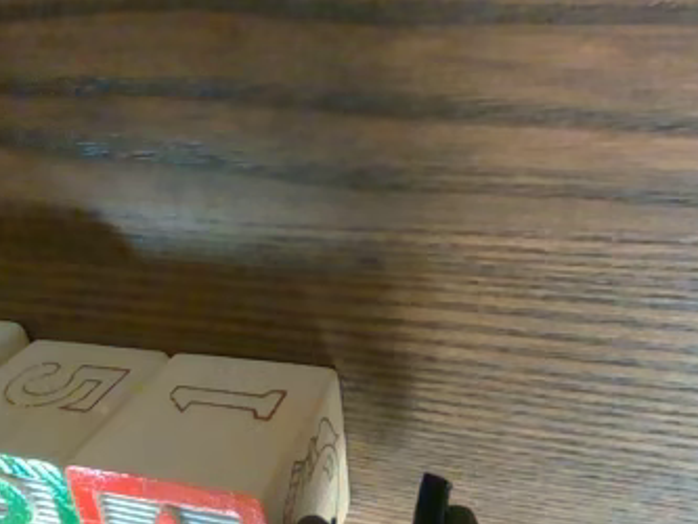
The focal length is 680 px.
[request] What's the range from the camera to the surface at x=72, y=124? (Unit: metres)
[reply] approx. 0.105 metres
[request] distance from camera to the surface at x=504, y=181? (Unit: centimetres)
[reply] approx. 8.9 centimetres
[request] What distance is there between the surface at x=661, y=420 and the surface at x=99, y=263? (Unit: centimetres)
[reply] approx. 9.1 centimetres
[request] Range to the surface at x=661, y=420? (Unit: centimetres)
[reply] approx. 9.6 centimetres
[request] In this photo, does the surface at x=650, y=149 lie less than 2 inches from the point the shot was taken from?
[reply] no
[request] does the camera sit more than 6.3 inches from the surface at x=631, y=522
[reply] no
